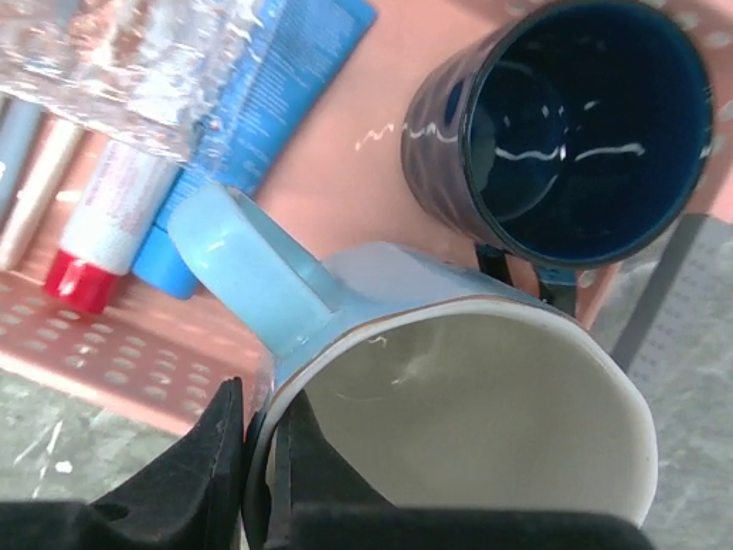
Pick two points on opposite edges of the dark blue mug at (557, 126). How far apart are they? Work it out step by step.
True size ≈ 8.8 cm
Endpoints: (504, 30), (628, 255)
Size in the image = √((628 − 504)² + (255 − 30)²) = 257 px
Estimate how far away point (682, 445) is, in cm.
32.8
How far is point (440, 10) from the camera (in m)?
0.27
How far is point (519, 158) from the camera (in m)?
0.28
